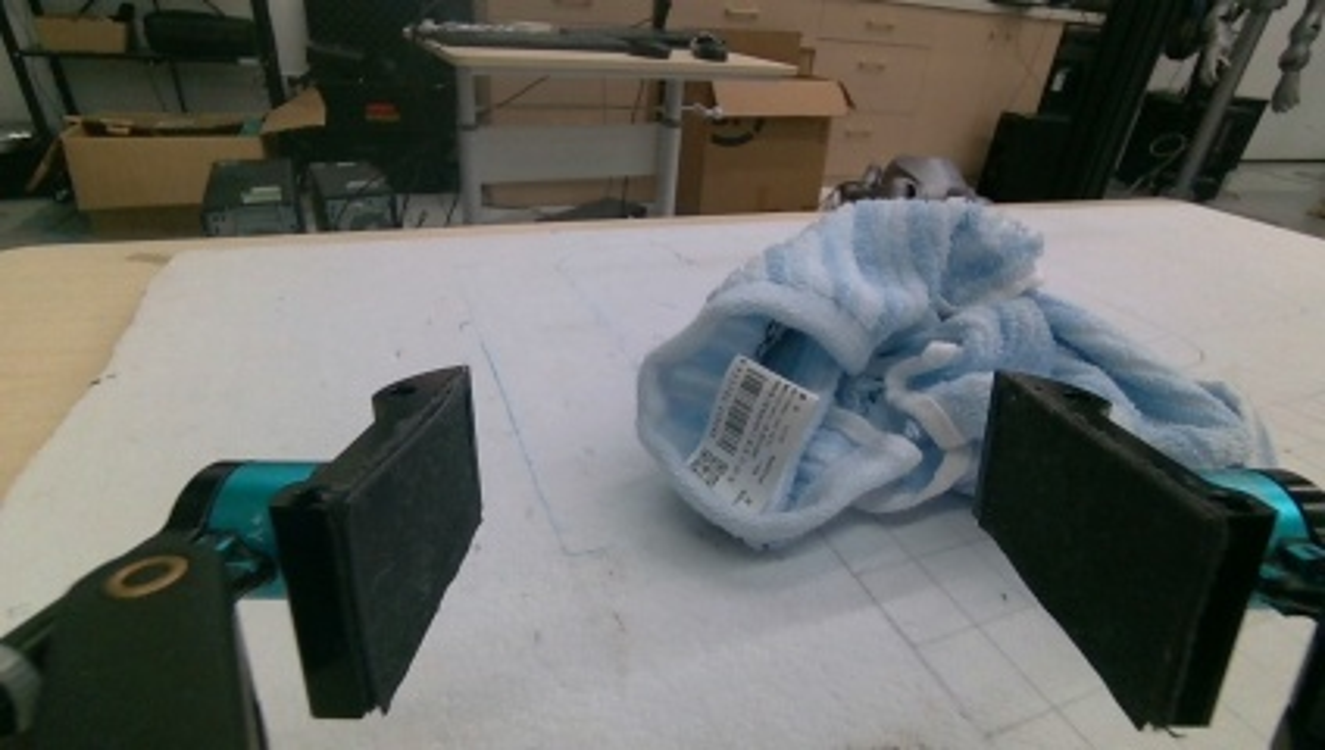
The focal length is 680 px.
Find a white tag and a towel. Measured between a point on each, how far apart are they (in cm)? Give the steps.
White tag: at (760, 414), depth ≈ 17.8 cm
Towel: at (817, 385), depth ≈ 18.3 cm
Offset in the image plane ≈ 1.8 cm
Depth offset = 18.3 - 17.8 = 0.5 cm
Straight-line distance = sqrt(offset in the image plane^2 + depth offset^2) = sqrt(1.8^2 + 0.5^2) = 1.9 cm
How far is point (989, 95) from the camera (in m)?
2.962
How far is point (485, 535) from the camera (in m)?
0.182
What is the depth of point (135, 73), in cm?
216.3
